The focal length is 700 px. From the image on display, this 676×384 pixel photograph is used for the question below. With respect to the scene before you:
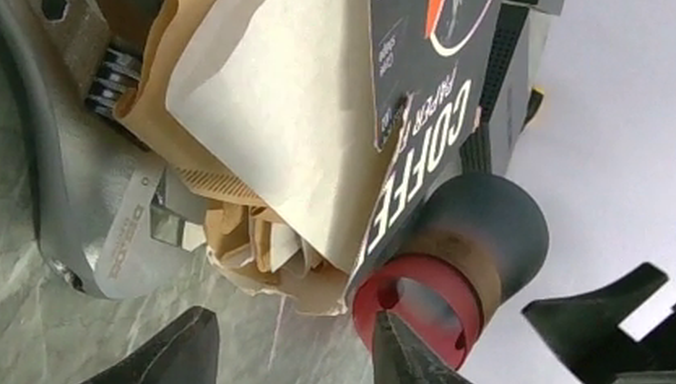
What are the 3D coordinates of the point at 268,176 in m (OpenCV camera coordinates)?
(-0.016, -0.003, 0.167)

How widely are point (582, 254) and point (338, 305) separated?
744 millimetres

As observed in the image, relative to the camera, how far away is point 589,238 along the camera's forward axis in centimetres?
89.0

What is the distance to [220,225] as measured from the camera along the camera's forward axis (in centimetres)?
22.3

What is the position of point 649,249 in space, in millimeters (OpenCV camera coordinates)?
(382, 72, 866)

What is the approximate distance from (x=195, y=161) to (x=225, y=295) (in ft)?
0.356

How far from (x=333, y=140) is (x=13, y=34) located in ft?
0.268

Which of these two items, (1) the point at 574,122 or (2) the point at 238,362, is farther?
(1) the point at 574,122

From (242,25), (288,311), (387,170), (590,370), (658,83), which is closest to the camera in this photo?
(242,25)

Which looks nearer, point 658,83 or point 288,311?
point 288,311

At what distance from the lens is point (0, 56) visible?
141 millimetres

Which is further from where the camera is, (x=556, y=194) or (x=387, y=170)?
(x=556, y=194)

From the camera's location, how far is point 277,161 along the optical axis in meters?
0.167

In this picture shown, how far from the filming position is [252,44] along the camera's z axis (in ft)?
0.463

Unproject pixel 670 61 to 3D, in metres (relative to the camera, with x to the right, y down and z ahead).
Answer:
(0.393, -0.153, 0.847)

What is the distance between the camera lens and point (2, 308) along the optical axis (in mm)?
157

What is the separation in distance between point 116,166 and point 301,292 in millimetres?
95

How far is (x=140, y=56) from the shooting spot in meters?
0.159

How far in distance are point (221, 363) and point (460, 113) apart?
138 mm

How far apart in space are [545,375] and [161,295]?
79.9cm

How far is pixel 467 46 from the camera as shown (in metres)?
0.253

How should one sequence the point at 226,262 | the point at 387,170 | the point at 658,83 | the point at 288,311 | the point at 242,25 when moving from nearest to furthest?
the point at 242,25 < the point at 387,170 < the point at 226,262 < the point at 288,311 < the point at 658,83

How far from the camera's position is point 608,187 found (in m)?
0.879
